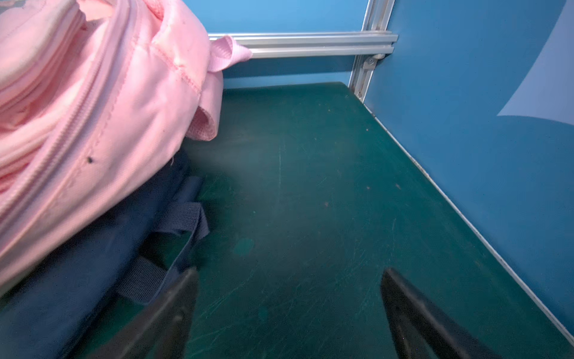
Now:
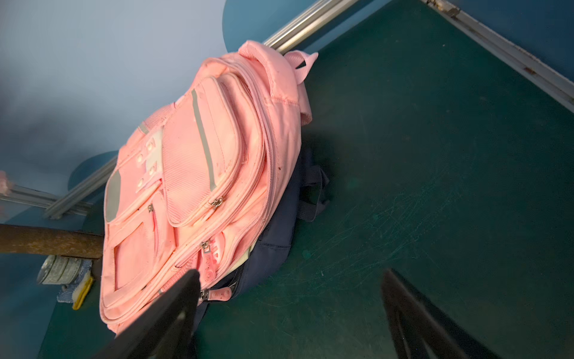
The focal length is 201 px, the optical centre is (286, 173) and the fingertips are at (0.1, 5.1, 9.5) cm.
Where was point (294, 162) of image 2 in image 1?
[148, 170]
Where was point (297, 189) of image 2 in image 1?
[141, 232]
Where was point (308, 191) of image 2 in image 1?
[165, 244]
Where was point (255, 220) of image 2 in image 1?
out of view
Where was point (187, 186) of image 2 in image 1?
out of view
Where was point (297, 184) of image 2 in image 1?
[145, 221]
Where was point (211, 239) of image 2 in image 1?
out of view
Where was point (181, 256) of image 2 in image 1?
out of view
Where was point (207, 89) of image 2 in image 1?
out of view
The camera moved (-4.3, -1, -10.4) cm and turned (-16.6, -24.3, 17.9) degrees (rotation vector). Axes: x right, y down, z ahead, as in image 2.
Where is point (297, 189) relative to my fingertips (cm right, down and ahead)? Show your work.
In image 1: (141, 232)
Lens distortion: small
Without the rotation = (141, 232) rotated by (16.6, 24.3, -17.9) degrees = (259, 189)
Parallax in x = 259 - 297 = -38 px
Pixels from centre = 259 - 286 = -27 px
Depth = (focal length · move right - pixels from centre · move ahead) / parallax = (201 · (-4.3) - (-27) · (-10.4)) / (-38) = (-864.3 - 280.8) / (-38) = -1145.1 / (-38) = 30.1 cm
Right of the camera ≈ 1.8 cm
Down from the camera ≈ 2.3 cm
Offset = (right, down, depth) - fingertips = (1.8, 2.3, 30.1) - (0.1, 5.1, 9.5) = (1.7, -2.8, 20.6) cm
Between the fingers? no
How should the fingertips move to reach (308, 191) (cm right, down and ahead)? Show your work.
In image 1: (165, 244)
Lens distortion: small
Without the rotation = (165, 244) rotated by (16.6, 24.3, -17.9) degrees = (279, 194)
Parallax in x = 279 - 308 = -29 px
Pixels from centre = 279 - 286 = -7 px
Depth = (focal length · move right - pixels from centre · move ahead) / parallax = (201 · (-4.3) - (-7) · (-10.4)) / (-29) = (-864.3 - 72.8) / (-29) = -937.1 / (-29) = 32.3 cm
Right of the camera = (x - centre x) · depth / focal length = (308 - 286) · 32.3 / 201 = 3.5 cm
Down from the camera = (y - centre y) · depth / focal length = (191 - 173) · 32.3 / 201 = 2.9 cm
Offset = (right, down, depth) - fingertips = (3.5, 2.9, 32.3) - (0.1, 5.1, 9.5) = (3.4, -2.2, 22.8) cm
Between the fingers? no
